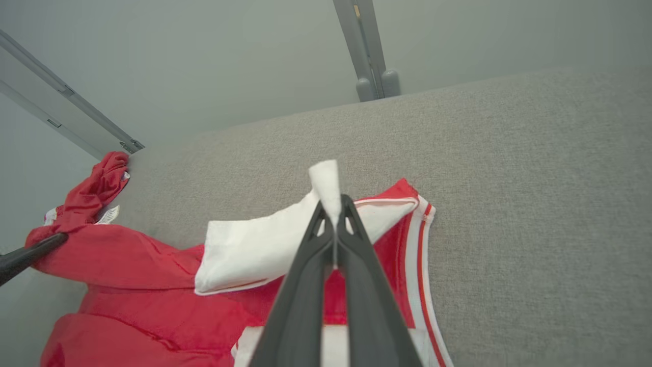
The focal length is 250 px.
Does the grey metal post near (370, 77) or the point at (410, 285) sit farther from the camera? The grey metal post near (370, 77)
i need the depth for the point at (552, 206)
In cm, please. Around 18.8 centimetres
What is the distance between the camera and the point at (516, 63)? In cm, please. Around 53.1 centimetres
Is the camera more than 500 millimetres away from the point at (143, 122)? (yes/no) Yes
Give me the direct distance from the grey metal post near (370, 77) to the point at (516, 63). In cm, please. Around 31.8 centimetres
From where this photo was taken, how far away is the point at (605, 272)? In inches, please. Around 6.0 inches
